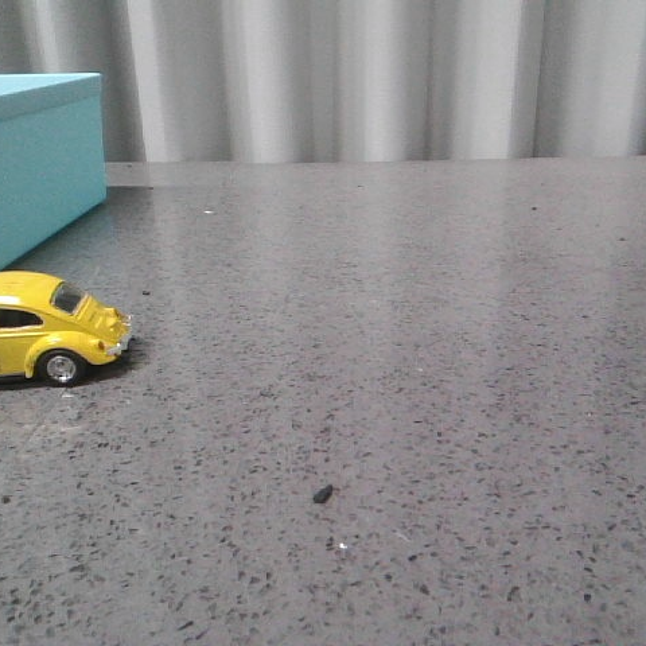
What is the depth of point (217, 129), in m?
0.781
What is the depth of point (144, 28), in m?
0.681
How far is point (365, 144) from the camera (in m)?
0.723
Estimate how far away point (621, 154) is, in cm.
71.1
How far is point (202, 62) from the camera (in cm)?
73.7
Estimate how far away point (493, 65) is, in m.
0.688
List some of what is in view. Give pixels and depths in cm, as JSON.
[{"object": "grey pleated curtain", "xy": [183, 80], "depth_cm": 71.8}]
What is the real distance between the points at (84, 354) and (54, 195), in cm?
24.4
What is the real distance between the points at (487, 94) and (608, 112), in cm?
13.4
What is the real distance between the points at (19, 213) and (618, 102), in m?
0.592
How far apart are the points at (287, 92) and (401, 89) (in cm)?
12.1
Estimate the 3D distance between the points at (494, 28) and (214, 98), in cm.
32.0
